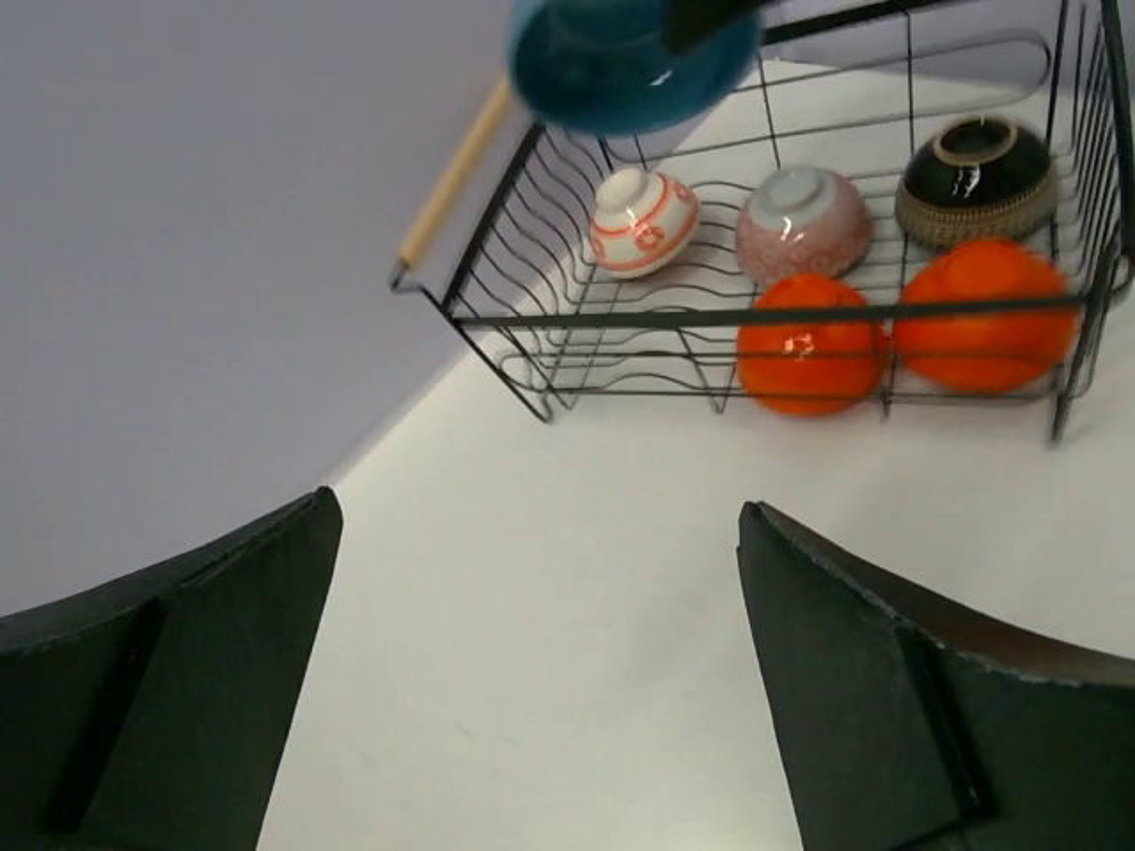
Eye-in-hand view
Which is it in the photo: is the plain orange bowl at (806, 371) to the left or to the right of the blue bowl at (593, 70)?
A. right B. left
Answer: A
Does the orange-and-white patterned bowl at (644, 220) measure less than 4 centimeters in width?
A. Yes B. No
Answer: B
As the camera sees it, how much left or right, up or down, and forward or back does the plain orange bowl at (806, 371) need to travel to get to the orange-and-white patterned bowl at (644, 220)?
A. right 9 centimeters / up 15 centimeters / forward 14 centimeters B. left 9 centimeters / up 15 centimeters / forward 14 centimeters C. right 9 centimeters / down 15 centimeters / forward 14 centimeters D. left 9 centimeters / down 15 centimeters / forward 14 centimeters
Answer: B
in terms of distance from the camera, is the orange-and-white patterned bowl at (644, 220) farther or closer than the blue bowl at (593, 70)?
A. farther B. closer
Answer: A
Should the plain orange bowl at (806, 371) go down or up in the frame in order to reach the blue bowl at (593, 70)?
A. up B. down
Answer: A
